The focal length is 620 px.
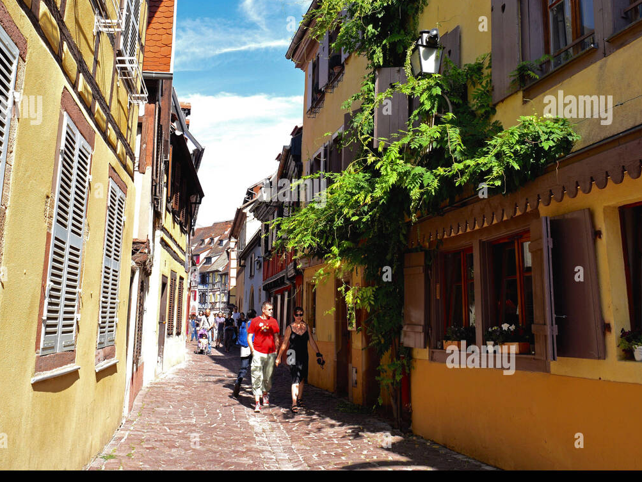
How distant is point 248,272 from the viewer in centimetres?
4168

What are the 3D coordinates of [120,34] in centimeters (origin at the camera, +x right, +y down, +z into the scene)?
(-234, -241, 709)

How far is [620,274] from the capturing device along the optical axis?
5.61 metres

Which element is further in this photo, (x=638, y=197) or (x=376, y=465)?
(x=376, y=465)

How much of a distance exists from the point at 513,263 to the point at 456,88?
2.34 m

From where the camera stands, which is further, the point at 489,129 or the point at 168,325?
the point at 168,325

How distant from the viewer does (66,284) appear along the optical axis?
211 inches

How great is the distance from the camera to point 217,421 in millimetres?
9684

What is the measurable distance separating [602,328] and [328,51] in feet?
36.3

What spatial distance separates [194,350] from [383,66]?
2431 cm

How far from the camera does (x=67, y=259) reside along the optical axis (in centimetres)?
531

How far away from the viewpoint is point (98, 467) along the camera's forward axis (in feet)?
20.4

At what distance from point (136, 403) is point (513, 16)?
28.8 ft

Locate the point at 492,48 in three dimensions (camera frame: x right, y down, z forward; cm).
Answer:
(206, -232, 754)

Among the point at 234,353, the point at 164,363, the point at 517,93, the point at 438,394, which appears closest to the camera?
the point at 517,93

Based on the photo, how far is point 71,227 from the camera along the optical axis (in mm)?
5401

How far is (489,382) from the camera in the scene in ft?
23.9

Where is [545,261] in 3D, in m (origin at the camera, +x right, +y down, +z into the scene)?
(2.11, 0.19, 5.98)

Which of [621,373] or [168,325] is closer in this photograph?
[621,373]

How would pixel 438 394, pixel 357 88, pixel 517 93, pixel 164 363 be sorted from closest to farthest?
pixel 517 93, pixel 438 394, pixel 357 88, pixel 164 363

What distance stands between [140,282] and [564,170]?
9.32m

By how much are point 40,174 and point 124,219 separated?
436 centimetres

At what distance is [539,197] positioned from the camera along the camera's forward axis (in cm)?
586
